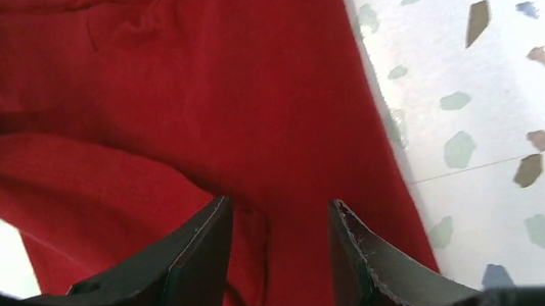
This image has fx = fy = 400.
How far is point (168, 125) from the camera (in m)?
0.20
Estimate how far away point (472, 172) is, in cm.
16.0
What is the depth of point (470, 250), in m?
0.16
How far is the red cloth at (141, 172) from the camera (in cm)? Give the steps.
Actual span ≈ 18.3 cm
Endpoints: (4, 218), (370, 96)
Span in the image = √((370 − 4)² + (218 − 96)²) = 386 px
Distance = focal length × actual span / span in the image = 400 × 18.3 / 386 = 19.0 cm
